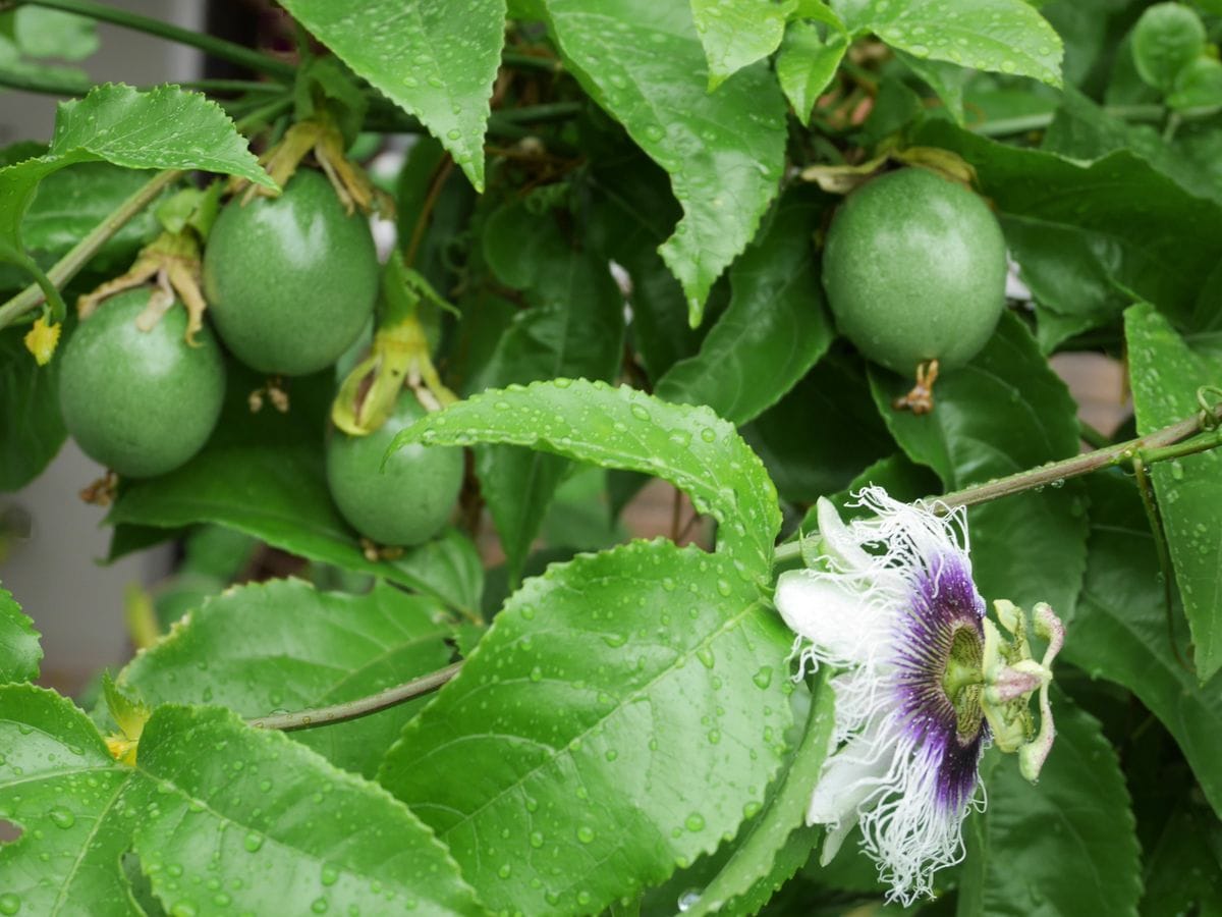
Query: farther from camera: the unripe passion fruit @ (914, 271) or the green leaf @ (629, 448)?
A) the unripe passion fruit
B) the green leaf
Result: A
Query: Confirm or deny: the unripe passion fruit @ (914, 271) is wider than 2.8 centimetres.
A) Yes
B) No
Result: A
Query: how wide would u say the white flower petal @ (850, 777) is
Result: 1.1 centimetres
Query: what's the real distance the unripe passion fruit @ (914, 271) to the white flower petal @ (850, 777)
A) 37.1 centimetres
B) 23.1 centimetres
C) 14.3 centimetres
D) 8.9 centimetres
Result: C
